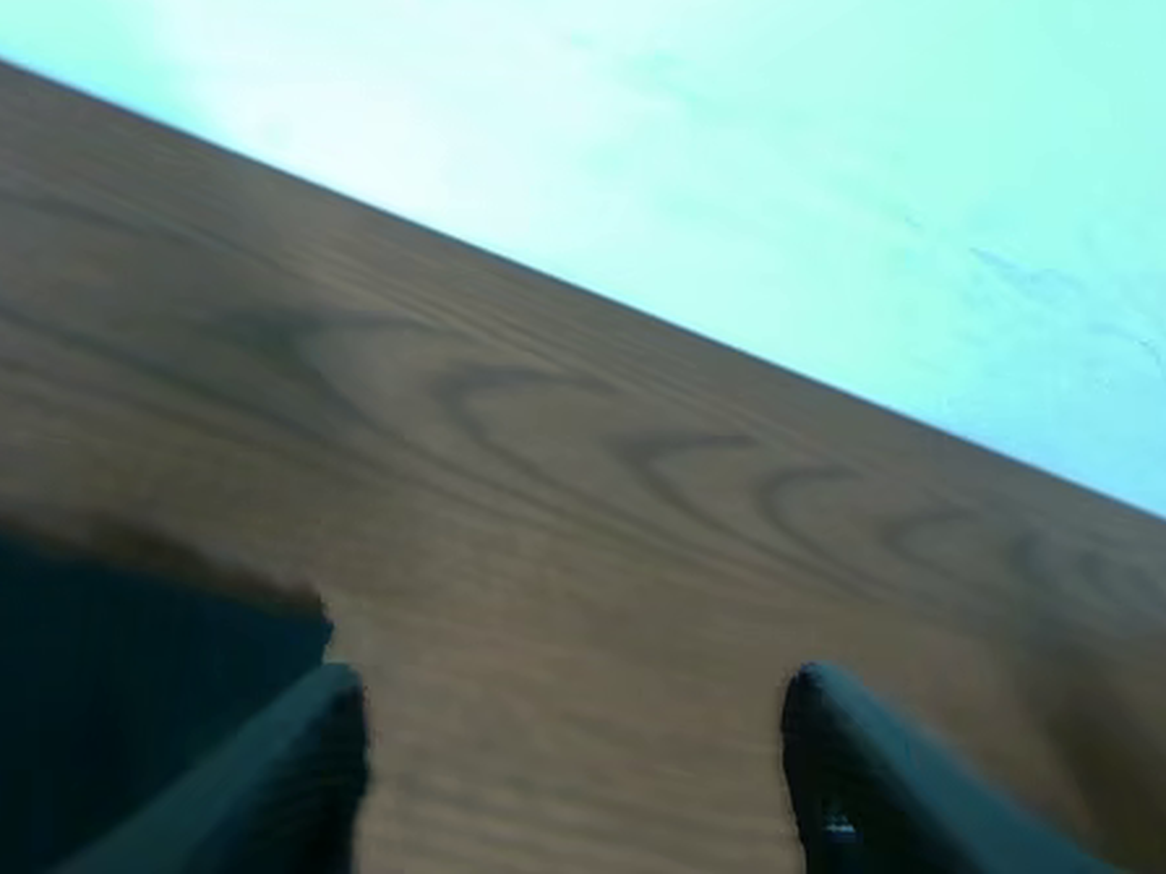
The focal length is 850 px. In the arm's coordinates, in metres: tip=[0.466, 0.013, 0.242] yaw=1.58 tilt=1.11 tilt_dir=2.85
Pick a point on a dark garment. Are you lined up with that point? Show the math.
Dark garment: pixel (1, 690)
Going straight down, the gripper lands at: (174, 862)
Offset right in the image ≈ -0.065 m
Offset up in the image ≈ 0.042 m
Image right, in the arm's axes = (cos(yaw), sin(yaw)) = (cos(1.58), sin(1.58)) = (-0.009, 1.000)
Image up, in the arm's axes = (-sin(yaw), cos(yaw)) = (-1.000, -0.009)
Move = offset right × image right + offset up × image up = -0.065 × (-0.009, 1.000) + 0.042 × (-1.000, -0.009) = (-0.041, -0.065) m
Goal = tip + move = (0.466, 0.013) + (-0.041, -0.065) = (0.425, -0.052) m
Distance to move = √((-0.041)² + (-0.065)²) = 0.077 m
Lined up (within 0.02 m)? 0.077 ≥ 0.02, so no
